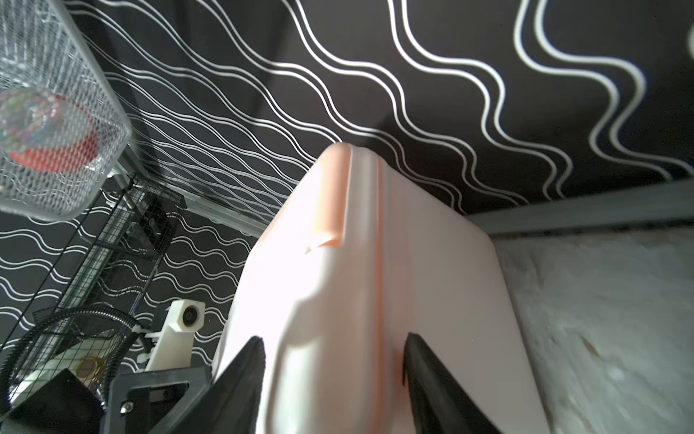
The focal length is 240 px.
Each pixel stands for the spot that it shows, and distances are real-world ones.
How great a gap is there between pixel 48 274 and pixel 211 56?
54.4cm

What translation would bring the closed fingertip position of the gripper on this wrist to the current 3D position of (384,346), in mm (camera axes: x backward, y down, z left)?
(-11, 4, -20)

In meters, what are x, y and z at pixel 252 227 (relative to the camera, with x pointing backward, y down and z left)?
(-0.611, 0.035, 0.213)

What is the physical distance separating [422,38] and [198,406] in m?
0.17

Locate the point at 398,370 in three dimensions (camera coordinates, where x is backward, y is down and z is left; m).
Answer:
(-0.106, 0.064, -0.027)

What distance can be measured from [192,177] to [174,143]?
0.11 m

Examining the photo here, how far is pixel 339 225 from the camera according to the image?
4.99 inches

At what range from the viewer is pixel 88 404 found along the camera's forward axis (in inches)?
9.91

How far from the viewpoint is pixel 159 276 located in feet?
1.74

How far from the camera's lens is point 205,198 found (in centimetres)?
54.5

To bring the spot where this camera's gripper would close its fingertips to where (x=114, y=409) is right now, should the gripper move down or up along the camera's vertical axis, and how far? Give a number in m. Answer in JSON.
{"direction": "down", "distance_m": 0.098}

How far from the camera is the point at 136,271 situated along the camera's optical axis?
510 millimetres

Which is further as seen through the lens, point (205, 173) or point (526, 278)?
point (205, 173)

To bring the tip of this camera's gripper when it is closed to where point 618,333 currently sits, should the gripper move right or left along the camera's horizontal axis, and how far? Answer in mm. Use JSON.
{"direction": "right", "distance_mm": 144}

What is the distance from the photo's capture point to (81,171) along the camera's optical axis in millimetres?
191

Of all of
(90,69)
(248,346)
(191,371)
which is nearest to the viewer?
(248,346)

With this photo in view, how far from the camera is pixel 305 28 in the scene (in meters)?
0.15

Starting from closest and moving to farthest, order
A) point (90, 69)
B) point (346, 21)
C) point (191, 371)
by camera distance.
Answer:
point (346, 21)
point (90, 69)
point (191, 371)

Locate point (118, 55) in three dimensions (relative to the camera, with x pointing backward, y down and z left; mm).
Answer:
(-233, -140, 210)

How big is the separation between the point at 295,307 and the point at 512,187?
195 millimetres

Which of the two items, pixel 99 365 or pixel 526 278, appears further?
pixel 99 365

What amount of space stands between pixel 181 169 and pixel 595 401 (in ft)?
1.80

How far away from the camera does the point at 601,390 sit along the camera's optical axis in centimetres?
12.2

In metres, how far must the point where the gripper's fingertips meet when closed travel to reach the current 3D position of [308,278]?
0.03

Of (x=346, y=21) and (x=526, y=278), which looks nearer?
(x=346, y=21)

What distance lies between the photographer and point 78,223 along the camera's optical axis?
482 mm

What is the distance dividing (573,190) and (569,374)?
118 mm
